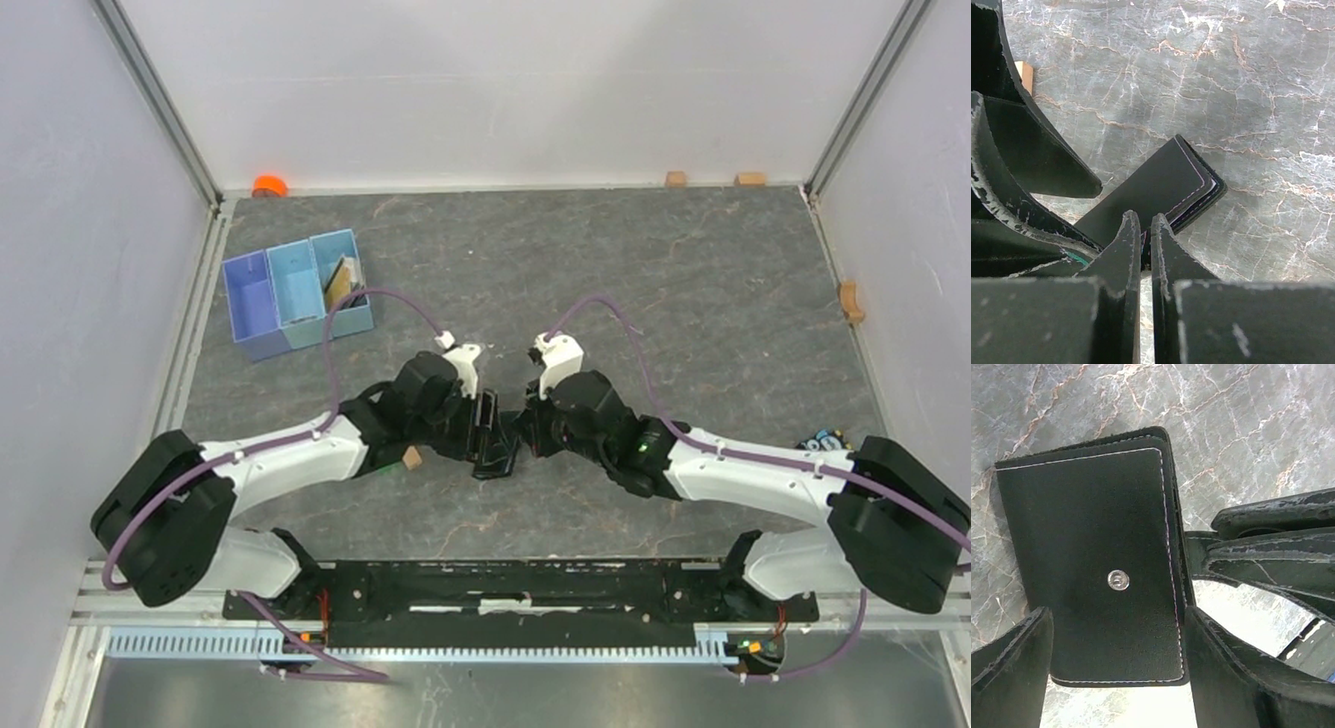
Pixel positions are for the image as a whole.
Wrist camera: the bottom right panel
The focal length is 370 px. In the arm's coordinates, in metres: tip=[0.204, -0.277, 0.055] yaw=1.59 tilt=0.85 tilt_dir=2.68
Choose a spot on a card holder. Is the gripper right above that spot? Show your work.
Card holder: pixel (1095, 534)
Spot straight below the gripper: (1117, 615)
Gap right in the image ≈ -0.008 m
Gap up in the image ≈ 0.032 m
Image right, in the arm's axes = (cos(yaw), sin(yaw)) = (cos(1.59), sin(1.59)) = (-0.019, 1.000)
Image up, in the arm's axes = (-sin(yaw), cos(yaw)) = (-1.000, -0.019)
Move = gap right × image right + gap up × image up = -0.008 × (-0.019, 1.000) + 0.032 × (-1.000, -0.019) = (-0.032, -0.009) m
New position = tip + move = (0.204, -0.277) + (-0.032, -0.009) = (0.172, -0.286) m
Length of the move = √((-0.032)² + (-0.009)²) = 0.033 m
Lined up (within 0.02 m)? 0.033 ≥ 0.02, so no
